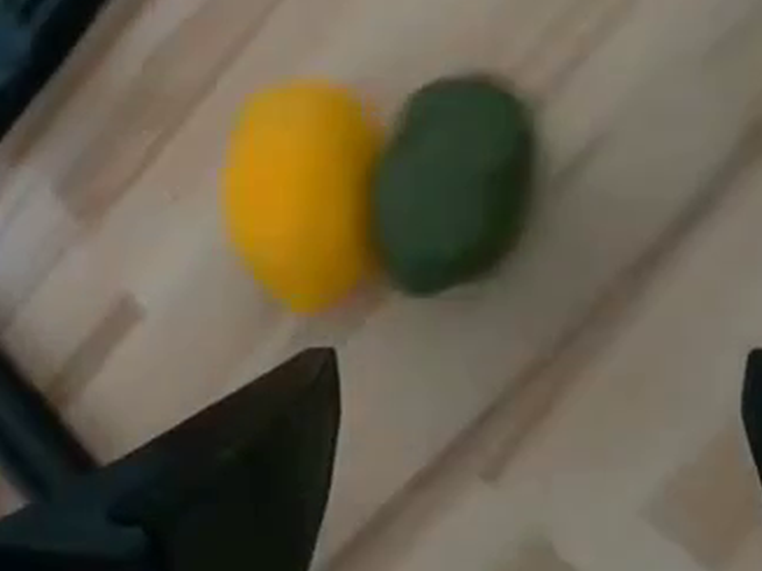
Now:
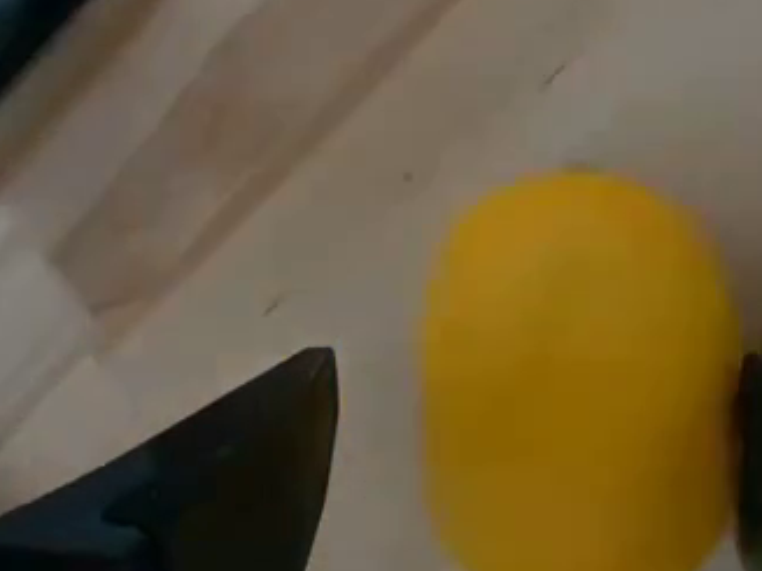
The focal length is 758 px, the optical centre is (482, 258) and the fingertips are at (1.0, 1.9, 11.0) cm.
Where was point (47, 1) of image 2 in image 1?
[54, 45]
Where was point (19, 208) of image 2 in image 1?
[37, 166]
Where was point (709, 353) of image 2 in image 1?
[349, 155]
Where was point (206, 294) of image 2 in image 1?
[140, 198]
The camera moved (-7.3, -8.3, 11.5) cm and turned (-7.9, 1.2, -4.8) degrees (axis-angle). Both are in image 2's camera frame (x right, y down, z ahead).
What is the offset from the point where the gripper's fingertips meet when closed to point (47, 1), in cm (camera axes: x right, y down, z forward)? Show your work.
In image 1: (54, 45)
Lens distortion: small
With the camera's turn undone = (54, 45) rotated by (7.9, -1.2, 4.8) degrees = (34, -116)
Parallax in y = -116 - 1 = -117 px
Pixels from centre = -116 - 258 = -374 px
Depth = (focal length · move down - pixels from centre · move ahead) / parallax = (758 · (-8.3) - (-374) · 11.5) / (-117) = (-6291.4 - (-4301)) / (-117) = -1990.4 / (-117) = 17.0 cm
Right of the camera = (x - centre x) · depth / focal length = (47 - 482) · 17.0 / 758 = -9.8 cm
Down from the camera = (y - centre y) · depth / focal length = (1 - 258) · 17.0 / 758 = -5.8 cm
Offset = (right, down, depth) - fingertips = (-9.8, -5.8, 17.0) - (1.0, 1.9, 11.0) = (-10.8, -7.7, 6.0) cm
Between the fingers? no
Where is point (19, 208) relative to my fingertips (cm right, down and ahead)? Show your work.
In image 1: (37, 166)
Lens distortion: small
With the camera's turn undone = (37, 166) rotated by (7.9, -1.2, 4.8) degrees = (15, 16)
Parallax in y = 16 - 208 = -192 px
Pixels from centre = 16 - 258 = -242 px
Depth = (focal length · move down - pixels from centre · move ahead) / parallax = (758 · (-8.3) - (-242) · 11.5) / (-192) = (-6291.4 - (-2783)) / (-192) = -3508.4 / (-192) = 18.3 cm
Right of the camera = (x - centre x) · depth / focal length = (19 - 482) · 18.3 / 758 = -11.2 cm
Down from the camera = (y - centre y) · depth / focal length = (208 - 258) · 18.3 / 758 = -1.2 cm
Offset = (right, down, depth) - fingertips = (-11.2, -1.2, 18.3) - (1.0, 1.9, 11.0) = (-12.2, -3.1, 7.3) cm
Between the fingers? no
